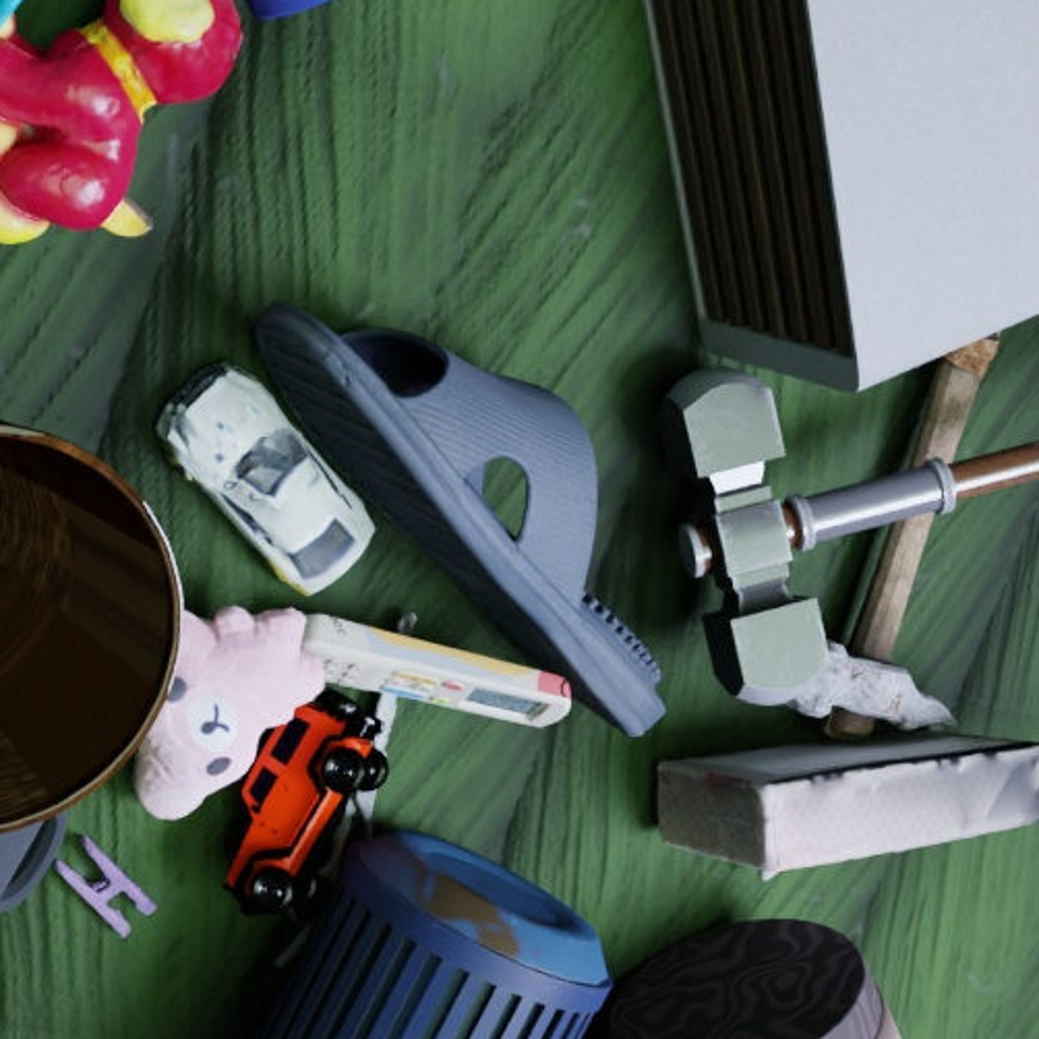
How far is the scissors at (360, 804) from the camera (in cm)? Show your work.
Edges: (412, 612), (286, 965)
Physical span across the line of sight ≈ 16.7 cm
Apparent span = √((412 - 286)² + (965 - 612)²) = 375 px
Focal length ≈ 1900 px
Depth = focal length · physical span / apparent span = 1900 · 16.7 / 375 = 84.6 cm
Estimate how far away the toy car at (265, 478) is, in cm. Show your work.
Edges: (182, 383), (347, 571)
Physical span across the line of sight ≈ 10.2 cm
Apparent span = √((347 - 182)² + (571 - 383)²) = 250 px
Depth = focal length · physical span / apparent span = 1900 · 10.2 / 250 = 77.5 cm
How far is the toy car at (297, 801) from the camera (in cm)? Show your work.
Edges: (367, 709), (235, 900)
Physical span across the line of sight ≈ 9.9 cm
Apparent span = √((367 - 235)² + (900 - 709)²) = 232 px
Depth = focal length · physical span / apparent span = 1900 · 9.9 / 232 = 81.1 cm
